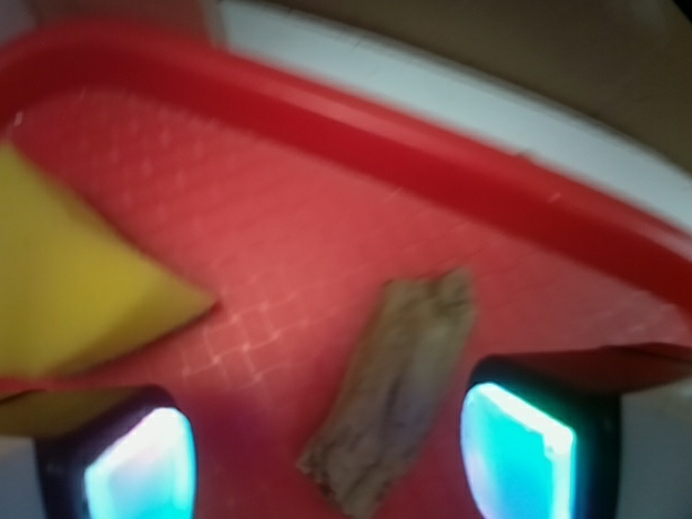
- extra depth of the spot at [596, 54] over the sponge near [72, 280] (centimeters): 4.5
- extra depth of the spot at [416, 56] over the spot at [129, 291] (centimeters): 6.4
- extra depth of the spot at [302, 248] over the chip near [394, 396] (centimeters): 2.3
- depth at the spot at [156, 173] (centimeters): 10.7
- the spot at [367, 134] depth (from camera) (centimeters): 10.2
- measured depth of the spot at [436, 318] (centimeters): 8.8
